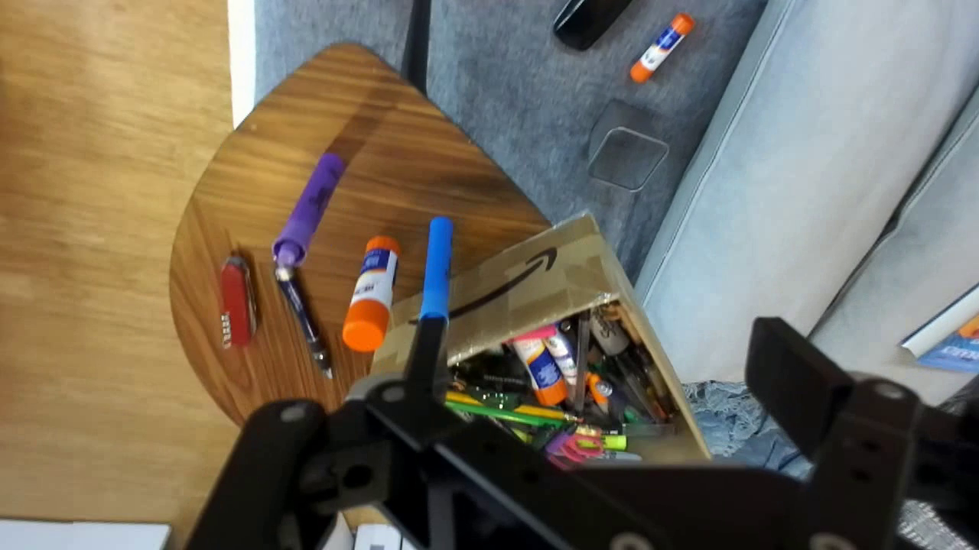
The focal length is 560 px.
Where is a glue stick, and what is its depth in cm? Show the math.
Location: (373, 290)
Endpoints: (354, 289), (392, 299)
Apparent size = √((392 - 354)² + (299 - 289)²) = 39 px
True size ≈ 2.6 cm
Distance from the camera = focal length · true size / apparent size = 560 · 2.6 / 39 = 37.3 cm
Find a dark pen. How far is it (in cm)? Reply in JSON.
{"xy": [304, 317], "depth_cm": 47.2}
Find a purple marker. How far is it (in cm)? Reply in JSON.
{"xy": [310, 206], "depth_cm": 34.1}
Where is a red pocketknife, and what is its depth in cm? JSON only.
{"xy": [239, 302], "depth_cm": 44.9}
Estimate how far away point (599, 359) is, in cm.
45.2
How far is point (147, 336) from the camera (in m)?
1.61
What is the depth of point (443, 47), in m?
0.77
